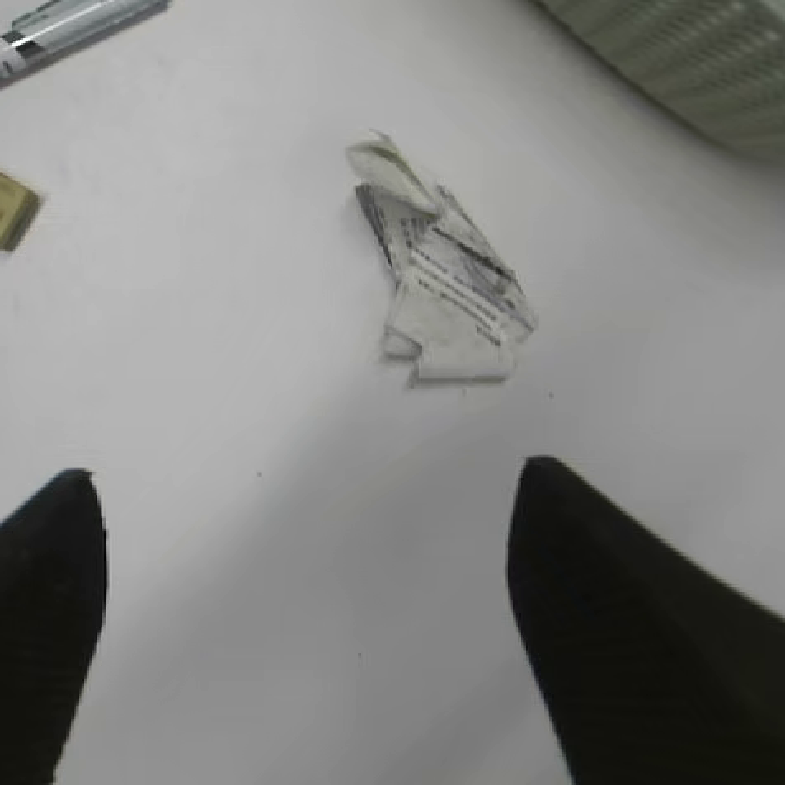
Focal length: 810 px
To center the pen located at <73, 18> on the gripper's axis, what sideways and vertical motion is required?
3 inches to the left; 3 inches up
How far forward, along the gripper's axis, is the paper located at <460, 322> from the tips of the jaws?
6 inches
With a tolerance of 1 inch, is the gripper pointed at the paper located at <460, 322>?
nope
